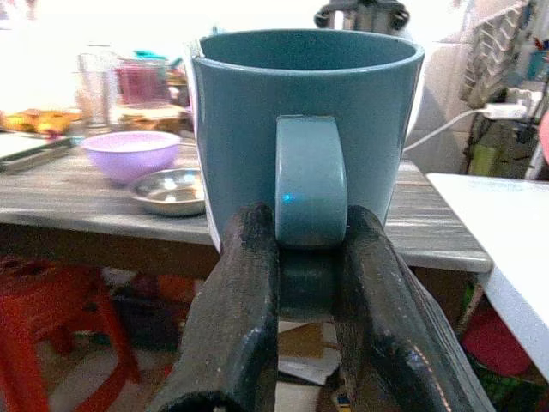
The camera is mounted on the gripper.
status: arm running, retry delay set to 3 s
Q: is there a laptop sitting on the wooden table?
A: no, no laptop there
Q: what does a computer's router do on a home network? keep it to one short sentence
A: it passes data between your devices and the internet.
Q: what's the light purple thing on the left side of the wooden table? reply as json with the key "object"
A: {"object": "bowl"}
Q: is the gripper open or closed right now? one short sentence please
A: it's closed on the handle of a mug.
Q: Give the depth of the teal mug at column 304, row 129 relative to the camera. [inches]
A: 3.3
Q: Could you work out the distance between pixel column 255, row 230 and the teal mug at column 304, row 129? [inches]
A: 1.1
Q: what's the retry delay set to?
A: 3 s
